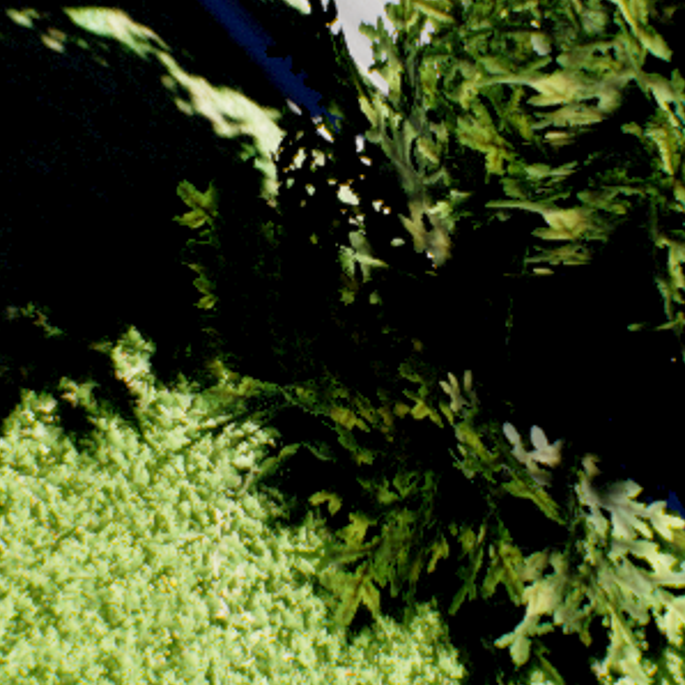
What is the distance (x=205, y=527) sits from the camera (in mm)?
4364

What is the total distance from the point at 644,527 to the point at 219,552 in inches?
93.0

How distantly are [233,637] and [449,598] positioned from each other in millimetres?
1805

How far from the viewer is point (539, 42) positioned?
4.99 meters

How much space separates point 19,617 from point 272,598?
57.6 inches

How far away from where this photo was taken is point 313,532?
4967 mm

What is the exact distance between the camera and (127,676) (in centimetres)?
358

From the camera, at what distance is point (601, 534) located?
13.3 feet

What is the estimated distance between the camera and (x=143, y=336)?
486 cm

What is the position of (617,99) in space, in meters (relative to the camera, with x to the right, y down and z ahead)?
(1.28, -1.14, 3.33)

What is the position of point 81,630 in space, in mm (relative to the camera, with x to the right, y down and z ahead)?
(-1195, 1302, 3521)

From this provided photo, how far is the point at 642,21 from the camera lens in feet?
8.35

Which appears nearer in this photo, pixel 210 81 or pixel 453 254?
pixel 453 254

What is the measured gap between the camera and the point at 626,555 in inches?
168

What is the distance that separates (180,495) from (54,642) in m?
1.10

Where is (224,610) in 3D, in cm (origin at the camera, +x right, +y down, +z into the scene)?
(-65, 145, 420)

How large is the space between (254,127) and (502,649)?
5.46 metres

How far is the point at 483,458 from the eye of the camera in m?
4.04

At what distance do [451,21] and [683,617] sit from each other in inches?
127
